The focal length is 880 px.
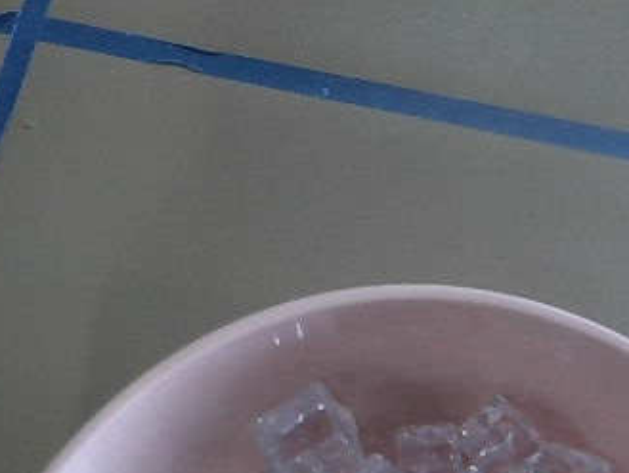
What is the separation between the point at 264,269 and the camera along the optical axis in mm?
303

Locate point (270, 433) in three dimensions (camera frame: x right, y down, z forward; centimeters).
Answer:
(-1.2, 5.5, 25.1)

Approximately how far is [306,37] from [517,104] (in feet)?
0.262

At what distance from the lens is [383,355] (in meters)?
0.233

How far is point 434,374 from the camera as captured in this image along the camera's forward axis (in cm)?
24.3

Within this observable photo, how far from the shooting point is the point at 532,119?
312 mm

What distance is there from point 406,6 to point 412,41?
0.046 feet

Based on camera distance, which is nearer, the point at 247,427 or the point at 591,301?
the point at 247,427

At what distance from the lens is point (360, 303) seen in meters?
0.205

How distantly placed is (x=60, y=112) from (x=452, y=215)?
14.5 centimetres

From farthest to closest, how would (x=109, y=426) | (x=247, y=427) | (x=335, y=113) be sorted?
(x=335, y=113), (x=247, y=427), (x=109, y=426)

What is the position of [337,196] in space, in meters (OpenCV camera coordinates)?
(0.008, -0.014, 0.308)

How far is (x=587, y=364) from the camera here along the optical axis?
0.218 metres

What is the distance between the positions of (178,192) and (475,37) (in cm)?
12.1

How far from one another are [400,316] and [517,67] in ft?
0.462

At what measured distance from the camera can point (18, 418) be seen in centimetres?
29.5

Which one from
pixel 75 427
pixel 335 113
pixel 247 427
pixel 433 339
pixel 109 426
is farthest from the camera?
pixel 335 113

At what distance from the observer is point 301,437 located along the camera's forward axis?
0.827ft

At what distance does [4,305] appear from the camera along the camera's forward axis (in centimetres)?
30.3

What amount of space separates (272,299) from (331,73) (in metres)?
0.084

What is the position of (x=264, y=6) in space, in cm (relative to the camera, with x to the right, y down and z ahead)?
(-1.8, -8.5, 32.3)

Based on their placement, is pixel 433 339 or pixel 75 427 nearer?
pixel 433 339

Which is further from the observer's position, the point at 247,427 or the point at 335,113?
the point at 335,113
